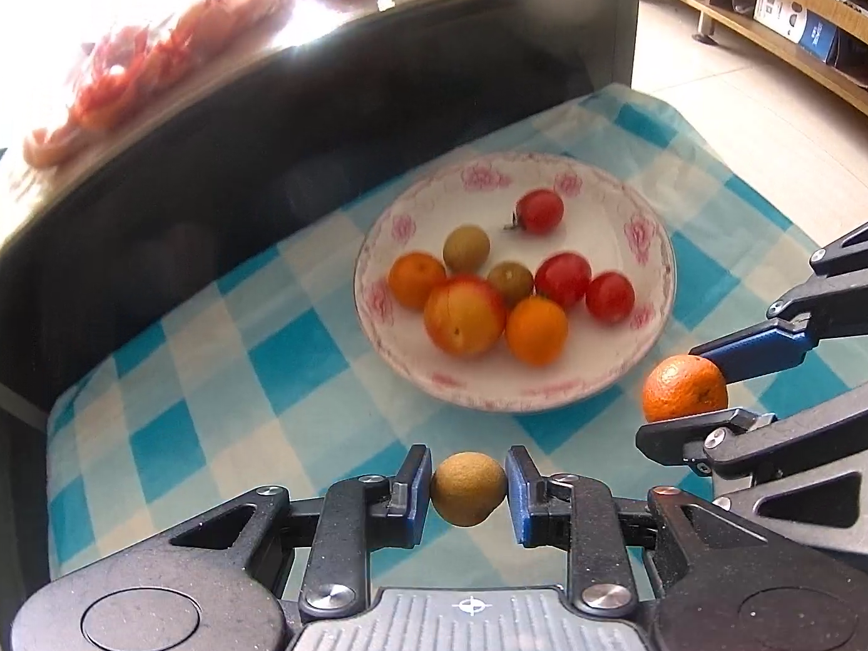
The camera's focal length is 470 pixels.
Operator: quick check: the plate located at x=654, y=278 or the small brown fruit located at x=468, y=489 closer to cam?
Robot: small brown fruit
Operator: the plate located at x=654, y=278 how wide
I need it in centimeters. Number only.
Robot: 17.3
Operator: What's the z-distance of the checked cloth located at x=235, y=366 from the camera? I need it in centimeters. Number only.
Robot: 27.2
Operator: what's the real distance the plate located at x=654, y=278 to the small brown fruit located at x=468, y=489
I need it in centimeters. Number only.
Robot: 16.5
